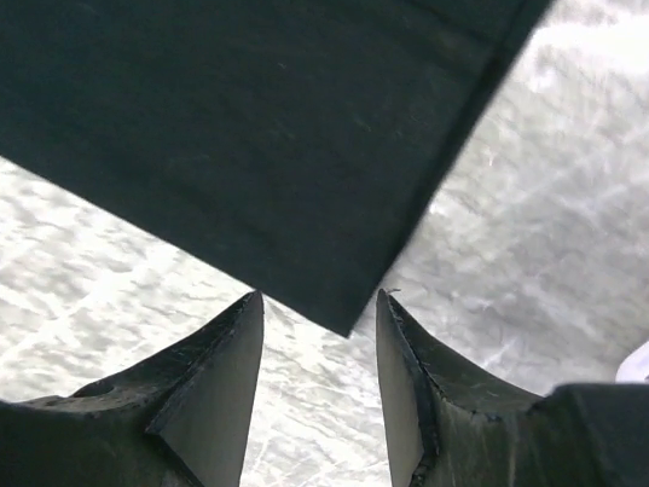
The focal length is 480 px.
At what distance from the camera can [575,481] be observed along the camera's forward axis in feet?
0.106

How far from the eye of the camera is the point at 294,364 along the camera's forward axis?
23.5 centimetres

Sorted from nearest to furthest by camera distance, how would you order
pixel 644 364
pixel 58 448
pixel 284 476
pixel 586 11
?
1. pixel 58 448
2. pixel 586 11
3. pixel 644 364
4. pixel 284 476

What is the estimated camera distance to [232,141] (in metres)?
0.202

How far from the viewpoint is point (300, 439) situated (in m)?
0.248

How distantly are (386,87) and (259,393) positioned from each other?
16.0 centimetres

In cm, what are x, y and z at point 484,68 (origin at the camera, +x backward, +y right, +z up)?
(-17.8, 6.0, 6.6)

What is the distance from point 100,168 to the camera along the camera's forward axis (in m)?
0.219

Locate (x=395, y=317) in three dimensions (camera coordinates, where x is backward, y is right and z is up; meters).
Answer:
(-0.120, 0.018, -0.019)

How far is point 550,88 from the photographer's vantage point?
0.177 m

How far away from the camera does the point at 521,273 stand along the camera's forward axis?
0.201 m

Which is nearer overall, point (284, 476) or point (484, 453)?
point (484, 453)

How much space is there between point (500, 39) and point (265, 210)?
0.116 meters

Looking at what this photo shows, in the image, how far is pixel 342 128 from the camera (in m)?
0.192

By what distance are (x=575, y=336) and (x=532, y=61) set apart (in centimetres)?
11.8

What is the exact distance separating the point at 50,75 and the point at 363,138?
0.140m

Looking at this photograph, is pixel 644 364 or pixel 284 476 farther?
pixel 284 476

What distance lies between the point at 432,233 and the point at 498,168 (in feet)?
0.124

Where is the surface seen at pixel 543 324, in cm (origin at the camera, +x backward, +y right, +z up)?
(-20.6, 9.6, -3.6)

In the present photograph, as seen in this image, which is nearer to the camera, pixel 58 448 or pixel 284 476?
pixel 58 448

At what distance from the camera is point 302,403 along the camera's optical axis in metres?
0.241

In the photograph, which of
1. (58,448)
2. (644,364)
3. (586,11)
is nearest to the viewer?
(58,448)

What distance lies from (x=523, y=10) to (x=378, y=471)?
222 mm
